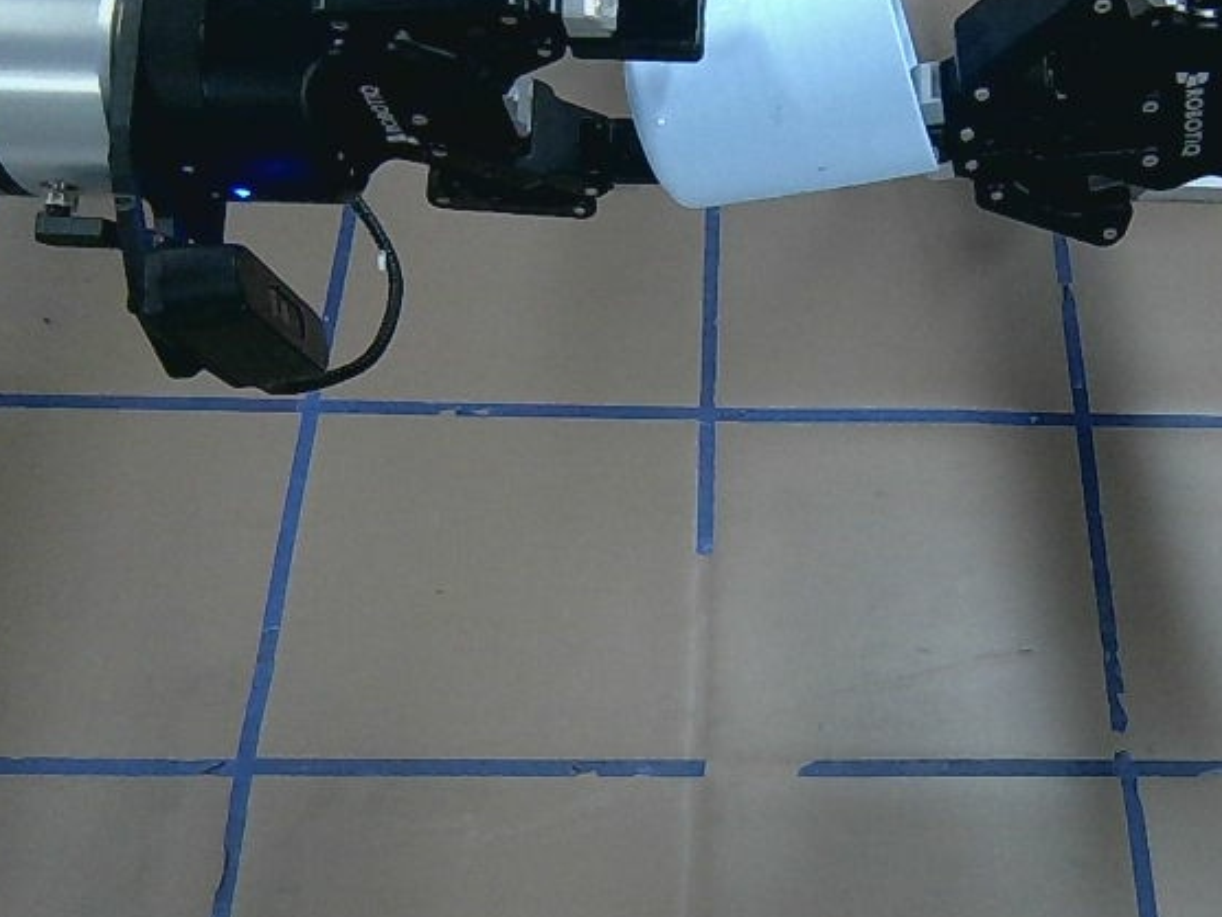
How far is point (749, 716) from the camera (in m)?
0.87
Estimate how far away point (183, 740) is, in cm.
84.3
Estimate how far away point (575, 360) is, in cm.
98.6
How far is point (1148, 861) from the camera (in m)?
0.84
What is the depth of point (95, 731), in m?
0.84
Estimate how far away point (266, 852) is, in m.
0.82
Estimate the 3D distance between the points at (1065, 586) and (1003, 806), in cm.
14.7
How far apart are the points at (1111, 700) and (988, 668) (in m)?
0.07
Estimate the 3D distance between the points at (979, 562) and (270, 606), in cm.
41.9
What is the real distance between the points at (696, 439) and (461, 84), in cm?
51.5
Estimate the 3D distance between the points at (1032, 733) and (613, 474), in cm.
30.1
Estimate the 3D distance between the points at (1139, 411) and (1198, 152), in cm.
49.4
